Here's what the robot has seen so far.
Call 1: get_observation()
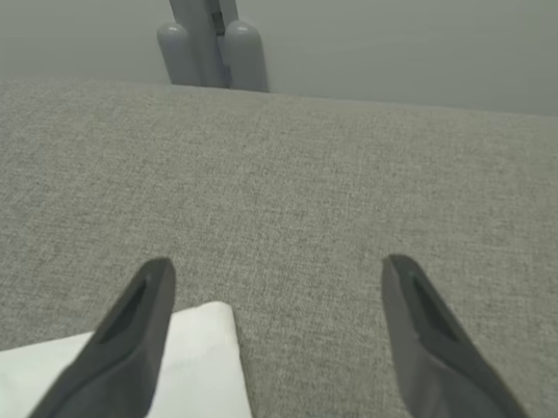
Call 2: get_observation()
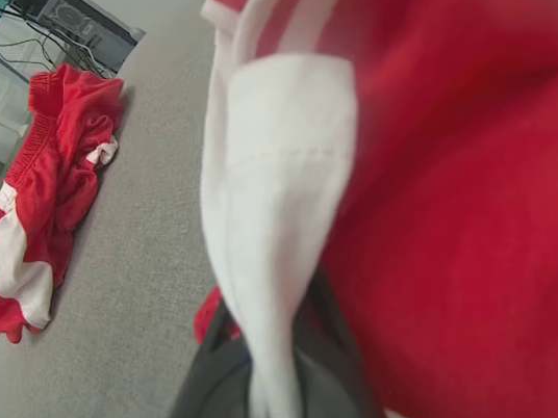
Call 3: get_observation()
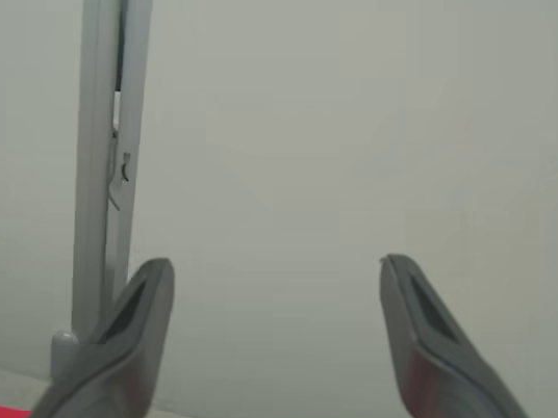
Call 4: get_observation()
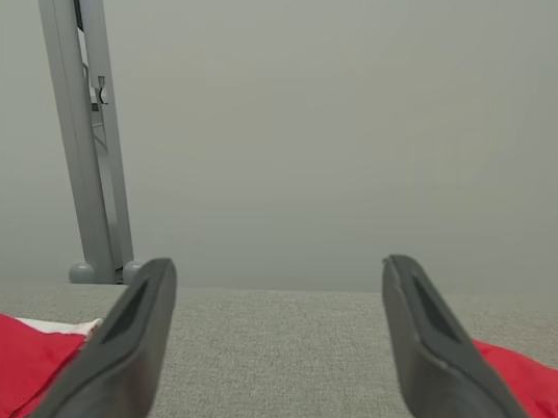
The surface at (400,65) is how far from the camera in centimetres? The depth is 59 cm.
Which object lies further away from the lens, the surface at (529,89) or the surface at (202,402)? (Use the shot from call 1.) The surface at (529,89) sits farther back.
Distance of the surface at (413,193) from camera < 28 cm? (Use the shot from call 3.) No
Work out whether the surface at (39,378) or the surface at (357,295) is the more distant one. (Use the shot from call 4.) The surface at (357,295) is further.
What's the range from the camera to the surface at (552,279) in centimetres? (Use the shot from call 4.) It's roughly 67 cm from the lens.
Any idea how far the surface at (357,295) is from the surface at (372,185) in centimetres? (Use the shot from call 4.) ~25 cm
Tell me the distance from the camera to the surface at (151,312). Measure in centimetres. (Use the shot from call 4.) Depth: 9 cm.
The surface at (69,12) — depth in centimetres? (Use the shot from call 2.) The depth is 150 cm.
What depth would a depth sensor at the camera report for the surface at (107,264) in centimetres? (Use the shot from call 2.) Around 32 cm.
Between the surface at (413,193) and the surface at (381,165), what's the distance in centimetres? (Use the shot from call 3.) Looks like 5 cm.
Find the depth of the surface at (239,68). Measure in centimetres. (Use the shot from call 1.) Its depth is about 56 cm.
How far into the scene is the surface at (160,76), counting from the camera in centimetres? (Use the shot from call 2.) It's 41 cm away.
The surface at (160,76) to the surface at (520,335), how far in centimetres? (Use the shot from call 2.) About 36 cm, straight-line.
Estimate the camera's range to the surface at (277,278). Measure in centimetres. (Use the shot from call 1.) That's 18 cm.
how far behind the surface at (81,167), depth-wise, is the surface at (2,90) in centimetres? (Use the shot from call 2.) Approximately 182 cm.
